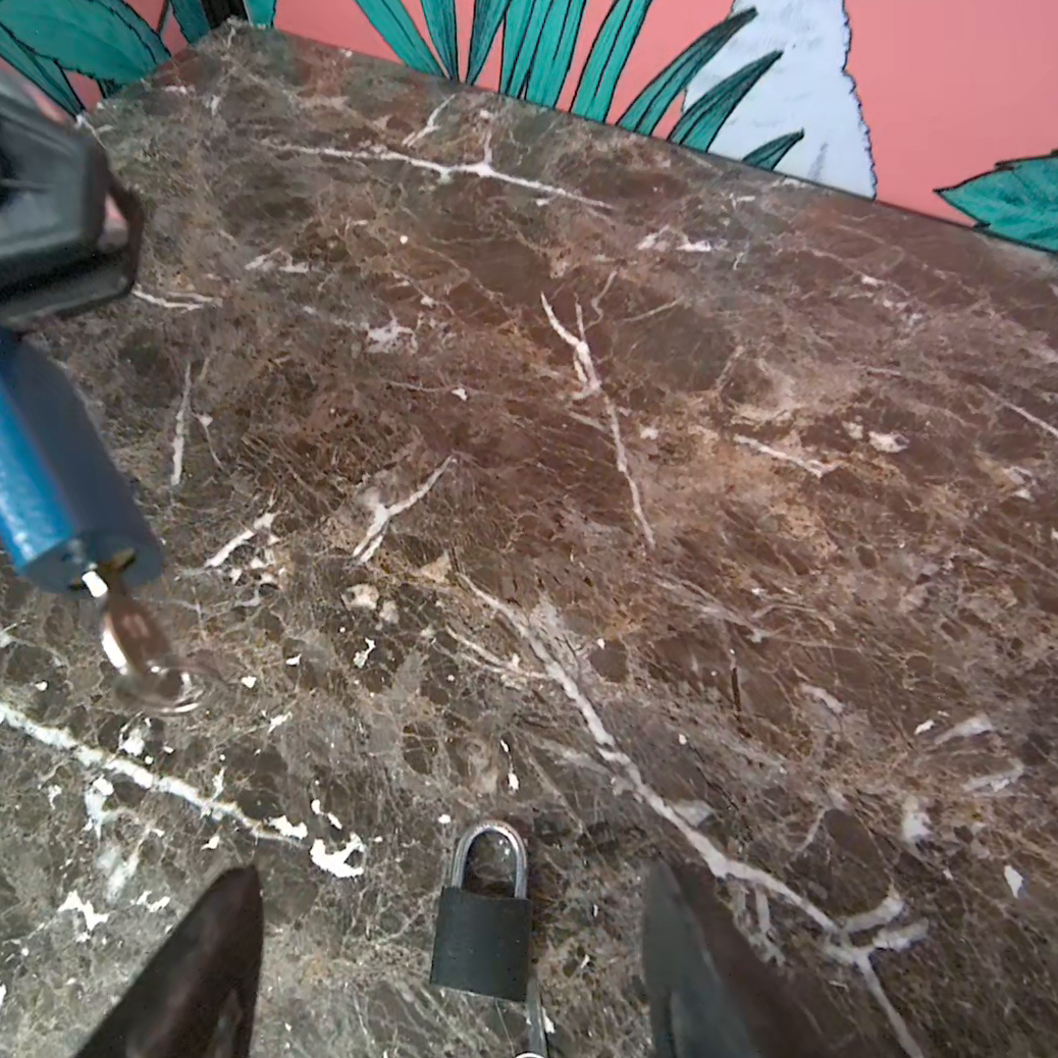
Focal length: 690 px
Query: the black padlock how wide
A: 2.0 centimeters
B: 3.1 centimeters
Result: B
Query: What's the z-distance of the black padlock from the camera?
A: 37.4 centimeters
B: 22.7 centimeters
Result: B
